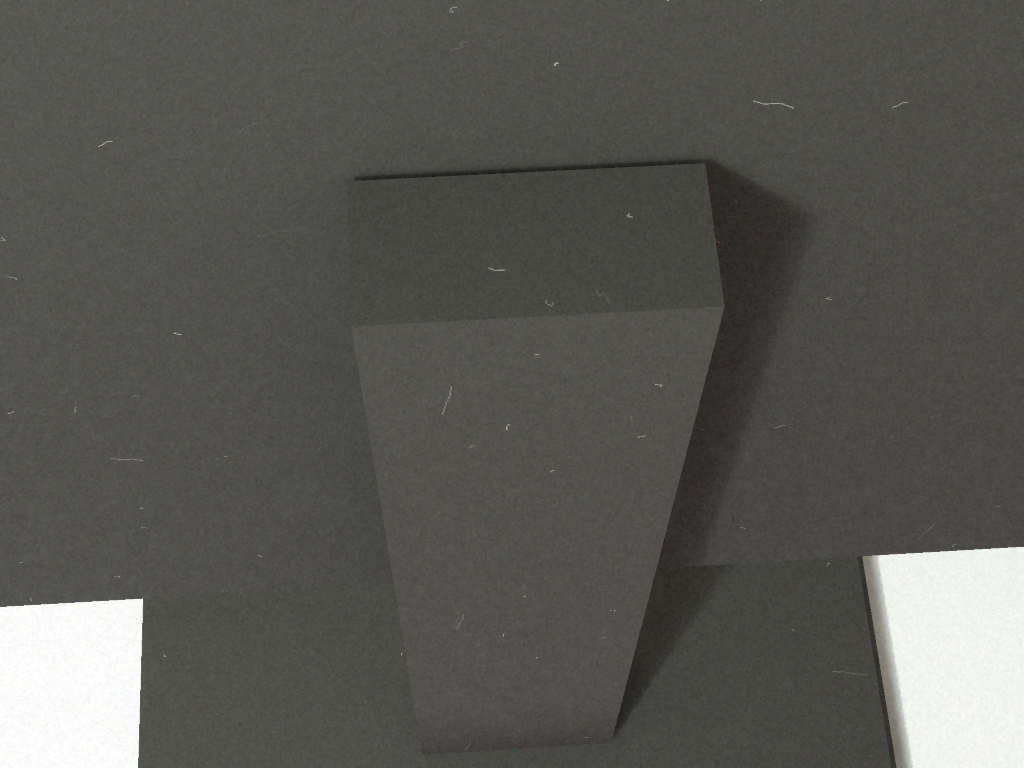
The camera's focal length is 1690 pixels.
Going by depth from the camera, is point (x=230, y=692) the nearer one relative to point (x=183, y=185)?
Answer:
No
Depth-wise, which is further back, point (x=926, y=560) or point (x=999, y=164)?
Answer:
point (x=926, y=560)
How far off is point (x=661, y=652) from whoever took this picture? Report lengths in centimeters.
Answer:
It's 50.5 centimeters away.
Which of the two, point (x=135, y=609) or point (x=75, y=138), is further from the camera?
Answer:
It's point (x=135, y=609).
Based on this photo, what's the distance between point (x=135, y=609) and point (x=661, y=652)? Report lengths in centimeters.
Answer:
I get 16.1 centimeters.
